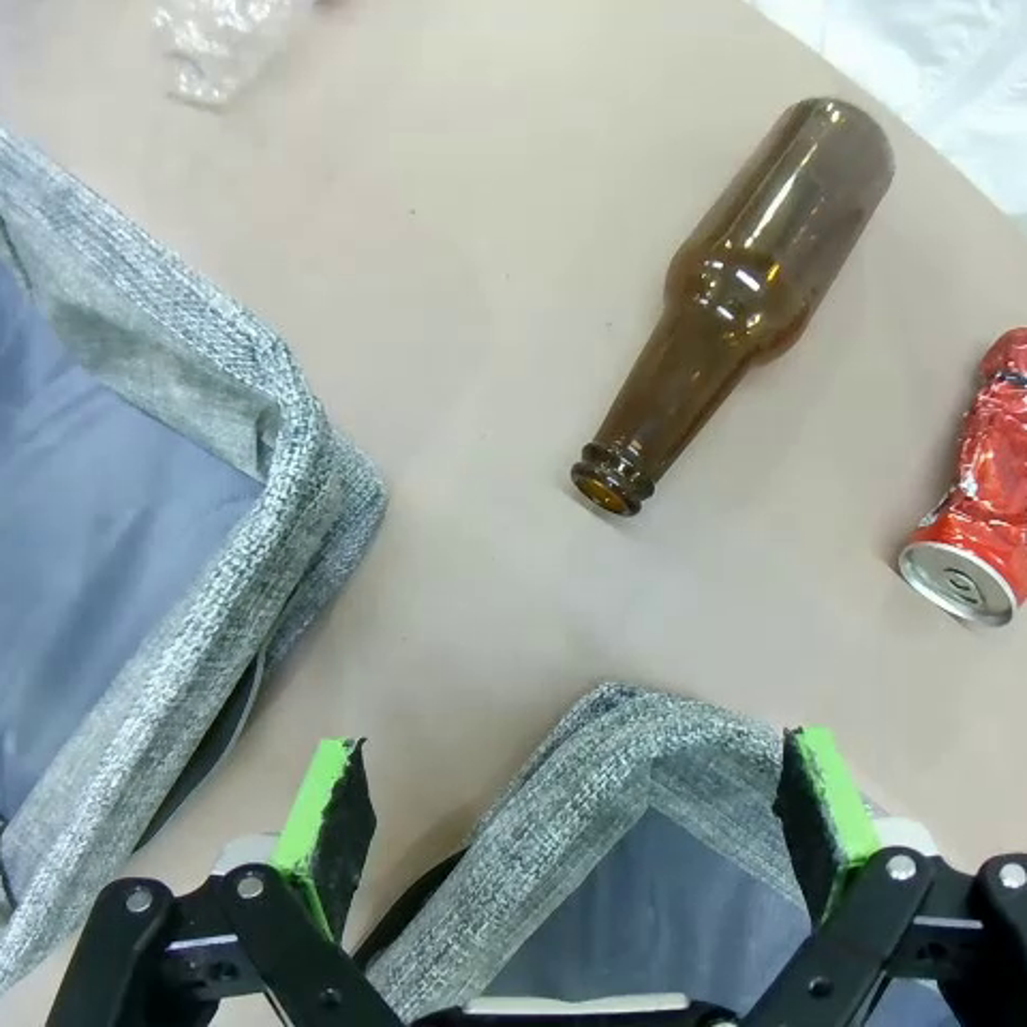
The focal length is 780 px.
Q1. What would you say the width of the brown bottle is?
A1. 52 mm.

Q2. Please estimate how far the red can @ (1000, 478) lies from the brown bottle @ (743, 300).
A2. 126 mm.

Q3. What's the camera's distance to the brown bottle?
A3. 253 mm.

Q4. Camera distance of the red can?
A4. 272 mm.

